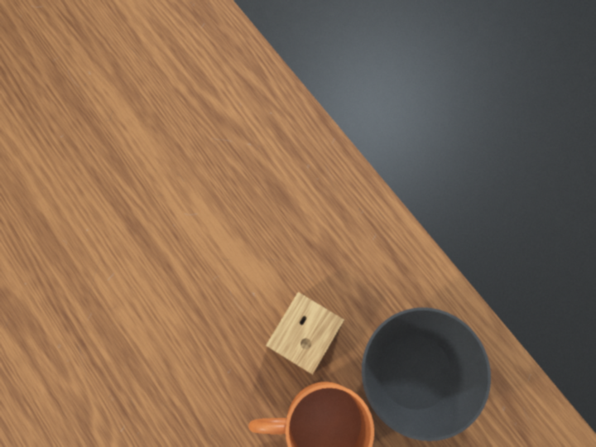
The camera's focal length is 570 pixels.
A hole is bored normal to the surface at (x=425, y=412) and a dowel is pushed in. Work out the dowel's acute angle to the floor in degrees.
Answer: 33 degrees
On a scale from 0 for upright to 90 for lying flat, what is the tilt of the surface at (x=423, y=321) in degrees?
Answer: 25 degrees
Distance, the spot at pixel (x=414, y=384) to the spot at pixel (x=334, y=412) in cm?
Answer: 9.0cm
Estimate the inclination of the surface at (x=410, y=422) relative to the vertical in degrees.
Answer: 26 degrees
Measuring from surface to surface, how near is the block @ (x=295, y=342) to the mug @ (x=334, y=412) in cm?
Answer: 1.0cm
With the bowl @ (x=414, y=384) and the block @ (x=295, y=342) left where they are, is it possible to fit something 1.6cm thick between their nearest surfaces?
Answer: yes
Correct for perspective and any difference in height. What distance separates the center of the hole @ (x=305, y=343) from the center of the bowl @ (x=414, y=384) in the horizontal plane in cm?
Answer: 12.1cm
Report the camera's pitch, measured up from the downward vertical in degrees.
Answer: 14 degrees
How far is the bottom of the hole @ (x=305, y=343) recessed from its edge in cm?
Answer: 0.4cm
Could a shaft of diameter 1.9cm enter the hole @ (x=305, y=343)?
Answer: no
